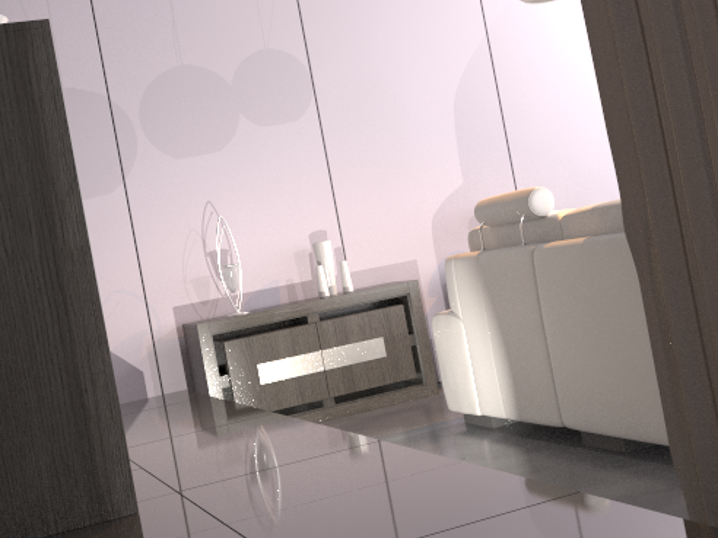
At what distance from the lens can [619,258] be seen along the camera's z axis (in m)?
3.62

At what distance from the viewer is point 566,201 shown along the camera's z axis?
6896 millimetres

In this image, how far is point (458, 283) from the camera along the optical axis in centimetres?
478

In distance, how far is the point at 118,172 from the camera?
618 centimetres

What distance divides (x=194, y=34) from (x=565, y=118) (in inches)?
80.0

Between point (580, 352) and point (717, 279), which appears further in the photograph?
point (580, 352)

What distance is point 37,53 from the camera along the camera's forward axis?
2799mm

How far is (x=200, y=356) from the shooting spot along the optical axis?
232 inches

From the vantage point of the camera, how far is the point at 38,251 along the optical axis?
279 centimetres

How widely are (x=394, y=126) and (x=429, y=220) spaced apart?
1.71ft

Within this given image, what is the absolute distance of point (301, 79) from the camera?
6467 millimetres

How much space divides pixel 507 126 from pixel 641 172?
480cm

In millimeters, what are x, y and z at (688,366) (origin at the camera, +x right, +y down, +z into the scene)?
(528, 157, 2048)

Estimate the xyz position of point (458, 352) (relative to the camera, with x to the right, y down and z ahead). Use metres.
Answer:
(0.38, 0.31, 4.89)

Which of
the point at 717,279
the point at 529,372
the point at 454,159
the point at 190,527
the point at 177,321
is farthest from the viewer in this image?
the point at 454,159

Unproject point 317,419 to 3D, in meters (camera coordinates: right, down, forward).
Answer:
(-0.19, 0.69, 6.00)

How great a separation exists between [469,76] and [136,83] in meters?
1.72

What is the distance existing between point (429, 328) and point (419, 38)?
151 cm

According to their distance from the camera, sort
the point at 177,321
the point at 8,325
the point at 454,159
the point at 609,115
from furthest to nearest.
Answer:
the point at 454,159 → the point at 177,321 → the point at 8,325 → the point at 609,115

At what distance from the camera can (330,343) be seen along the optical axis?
237 inches

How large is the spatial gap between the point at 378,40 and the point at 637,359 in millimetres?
3370

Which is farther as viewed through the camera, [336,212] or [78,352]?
[336,212]

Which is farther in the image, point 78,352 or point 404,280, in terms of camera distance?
point 404,280
